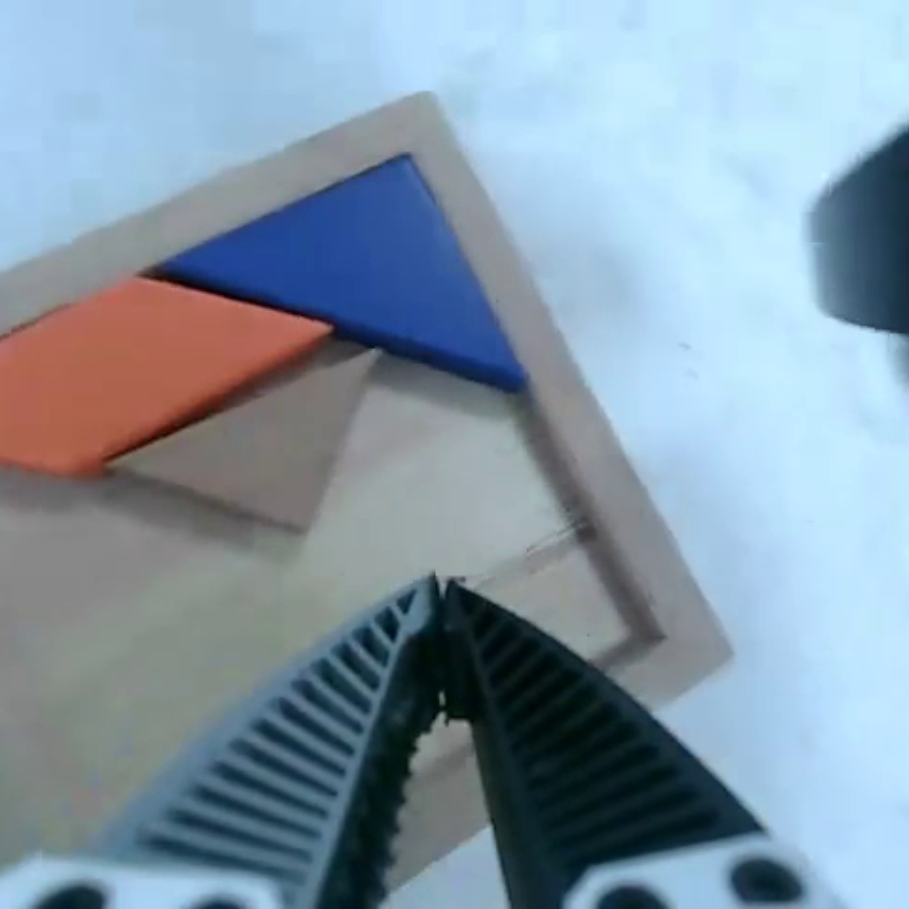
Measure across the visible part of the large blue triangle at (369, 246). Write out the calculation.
Physical span: about 3.5 cm
Edge pixels: (340, 335), (400, 156)
Apparent span = sqrt((400 - 340)^2 + (335 - 156)^2) = 189 px
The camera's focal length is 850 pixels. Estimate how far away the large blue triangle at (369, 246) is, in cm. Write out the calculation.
Depth = focal length * physical span / apparent span = 850 * 3.5 / 189 = 15.7 cm
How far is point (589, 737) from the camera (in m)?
0.09
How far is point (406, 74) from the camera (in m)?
0.17
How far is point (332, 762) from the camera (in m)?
0.09
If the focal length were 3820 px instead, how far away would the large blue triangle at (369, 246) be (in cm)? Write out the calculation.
Depth = focal length * physical span / apparent span = 3820 * 3.5 / 189 = 70.7 cm
